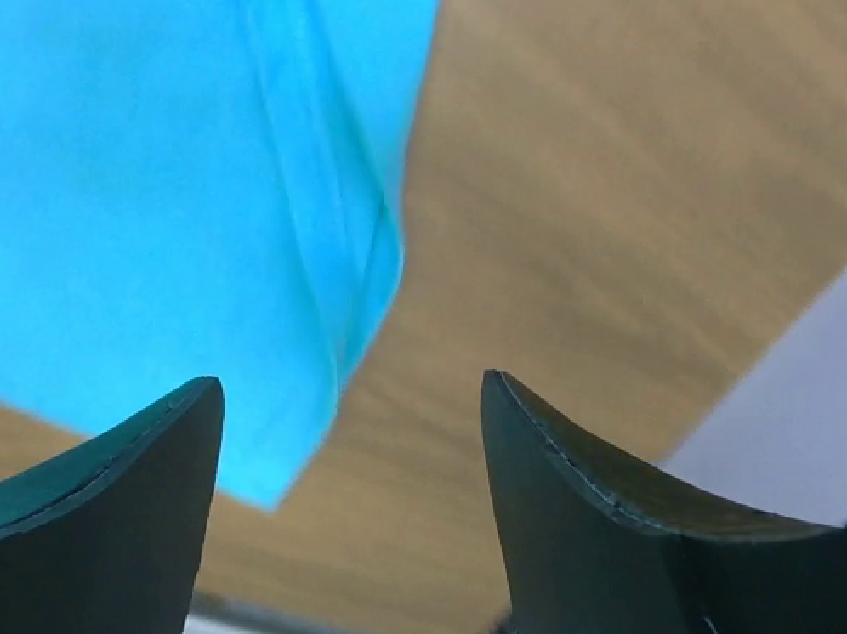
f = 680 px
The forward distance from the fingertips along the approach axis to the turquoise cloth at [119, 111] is 8.5 centimeters.
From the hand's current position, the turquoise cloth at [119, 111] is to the left.
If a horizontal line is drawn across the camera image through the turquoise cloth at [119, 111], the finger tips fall below it.
